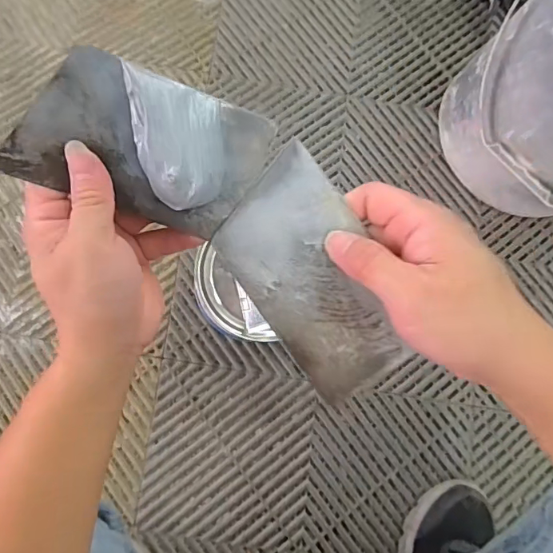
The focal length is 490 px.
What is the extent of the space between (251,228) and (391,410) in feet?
1.530

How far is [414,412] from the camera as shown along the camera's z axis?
672 millimetres

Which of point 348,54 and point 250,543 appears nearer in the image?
point 250,543

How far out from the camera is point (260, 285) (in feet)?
0.892

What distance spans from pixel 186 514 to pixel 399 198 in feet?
1.630

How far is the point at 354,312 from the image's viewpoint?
276mm

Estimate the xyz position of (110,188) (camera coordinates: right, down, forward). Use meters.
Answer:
(-0.086, -0.045, 0.241)

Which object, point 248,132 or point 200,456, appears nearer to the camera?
point 248,132

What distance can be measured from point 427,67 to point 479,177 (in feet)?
0.626

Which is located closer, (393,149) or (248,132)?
(248,132)

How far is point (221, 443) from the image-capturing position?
2.015ft

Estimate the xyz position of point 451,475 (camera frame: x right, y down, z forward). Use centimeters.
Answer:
(21.2, 24.7, 66.3)

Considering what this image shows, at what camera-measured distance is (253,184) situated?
275 millimetres

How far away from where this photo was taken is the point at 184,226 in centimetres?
27.0

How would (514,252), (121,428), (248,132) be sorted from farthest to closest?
(514,252)
(121,428)
(248,132)

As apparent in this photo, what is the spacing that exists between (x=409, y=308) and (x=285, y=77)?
55.5 cm

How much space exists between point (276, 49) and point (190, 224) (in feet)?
1.746

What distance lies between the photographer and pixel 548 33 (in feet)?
1.716

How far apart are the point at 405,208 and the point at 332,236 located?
0.039 metres

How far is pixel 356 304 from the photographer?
0.276m

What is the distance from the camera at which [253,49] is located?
27.47 inches

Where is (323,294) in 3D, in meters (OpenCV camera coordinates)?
(0.024, 0.009, 0.275)

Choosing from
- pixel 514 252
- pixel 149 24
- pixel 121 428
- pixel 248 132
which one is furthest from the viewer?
pixel 514 252
